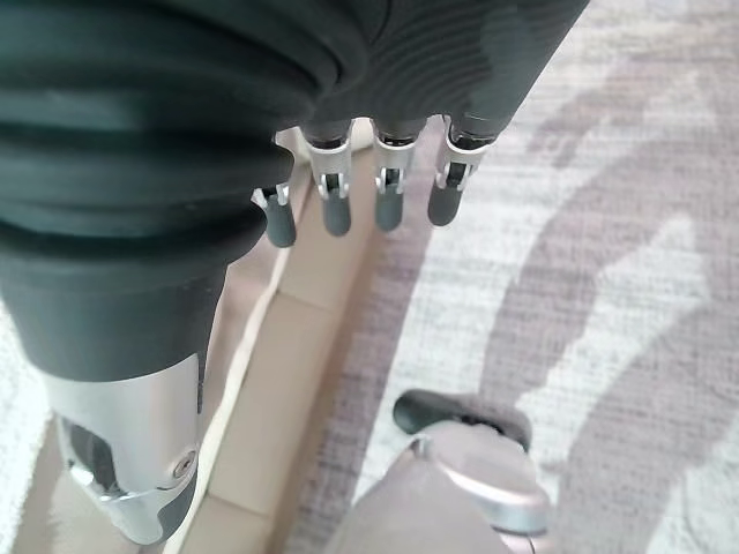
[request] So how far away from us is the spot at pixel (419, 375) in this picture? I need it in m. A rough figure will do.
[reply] 0.60 m.
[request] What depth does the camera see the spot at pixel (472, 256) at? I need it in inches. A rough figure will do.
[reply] 25 in.
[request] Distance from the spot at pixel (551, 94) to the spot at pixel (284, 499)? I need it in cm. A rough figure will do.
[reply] 81 cm.
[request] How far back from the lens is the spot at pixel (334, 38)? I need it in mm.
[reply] 60 mm.
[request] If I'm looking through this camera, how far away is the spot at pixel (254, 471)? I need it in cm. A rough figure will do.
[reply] 38 cm.
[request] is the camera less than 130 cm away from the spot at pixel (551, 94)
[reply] Yes.
